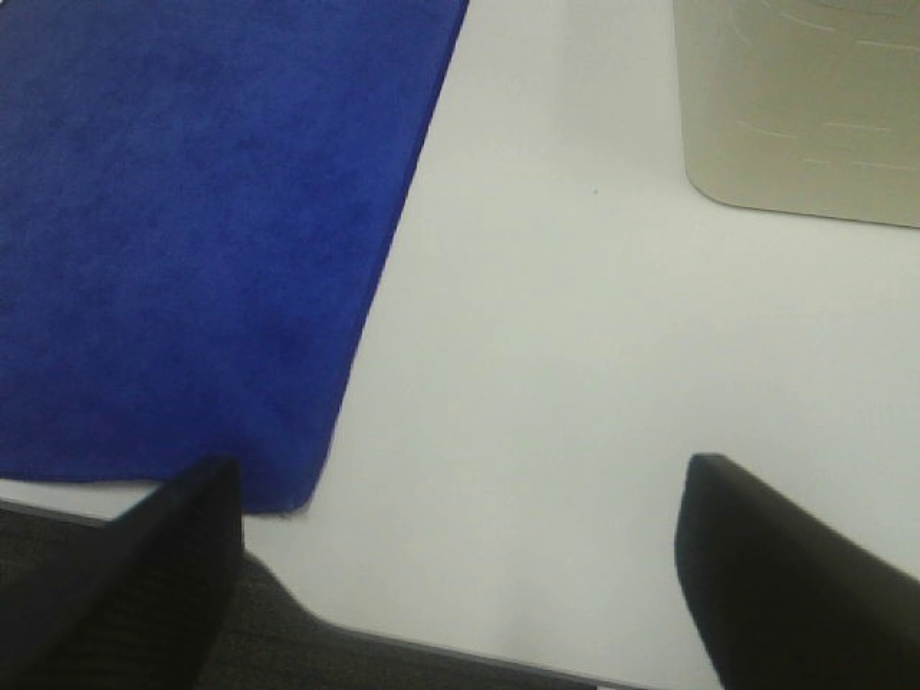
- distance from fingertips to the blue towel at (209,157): 39 cm
